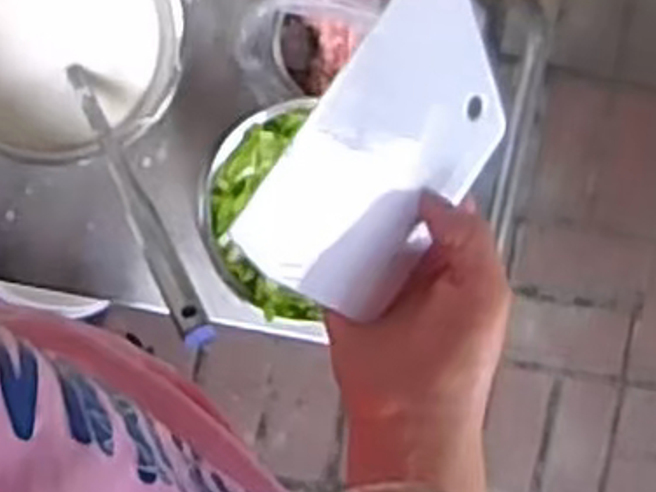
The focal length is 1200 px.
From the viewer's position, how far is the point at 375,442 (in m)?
0.488

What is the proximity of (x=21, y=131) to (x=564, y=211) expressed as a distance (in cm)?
73.7

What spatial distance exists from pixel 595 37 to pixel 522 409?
0.433m

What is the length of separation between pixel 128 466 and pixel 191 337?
0.413 m

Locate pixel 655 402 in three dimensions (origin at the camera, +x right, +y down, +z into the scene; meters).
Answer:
(0.377, 0.180, 1.443)

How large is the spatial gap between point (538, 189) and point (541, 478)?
332 millimetres

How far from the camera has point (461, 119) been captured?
519 mm

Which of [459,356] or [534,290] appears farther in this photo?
[534,290]

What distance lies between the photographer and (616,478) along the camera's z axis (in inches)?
56.62

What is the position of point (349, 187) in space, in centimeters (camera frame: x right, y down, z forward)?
(0.8, -2.3, 48.1)

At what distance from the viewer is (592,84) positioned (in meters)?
1.399

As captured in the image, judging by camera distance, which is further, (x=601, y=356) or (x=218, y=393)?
(x=601, y=356)

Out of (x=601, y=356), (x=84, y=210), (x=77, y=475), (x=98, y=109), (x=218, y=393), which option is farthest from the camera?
(x=601, y=356)

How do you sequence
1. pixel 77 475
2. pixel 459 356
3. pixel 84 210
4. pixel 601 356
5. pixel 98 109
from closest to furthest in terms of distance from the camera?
pixel 77 475 < pixel 459 356 < pixel 98 109 < pixel 84 210 < pixel 601 356

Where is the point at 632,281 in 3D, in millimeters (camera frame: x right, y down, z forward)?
(351, 40, 1431)

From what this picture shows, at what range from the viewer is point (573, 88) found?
1400 millimetres

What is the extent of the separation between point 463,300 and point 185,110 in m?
0.491

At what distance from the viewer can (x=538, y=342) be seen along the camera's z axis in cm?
141.7

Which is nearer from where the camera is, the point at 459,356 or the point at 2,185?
the point at 459,356

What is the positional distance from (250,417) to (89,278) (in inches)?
15.19

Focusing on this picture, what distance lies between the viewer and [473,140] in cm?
52.8

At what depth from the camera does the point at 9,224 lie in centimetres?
90.3

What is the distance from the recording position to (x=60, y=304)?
117.6 cm
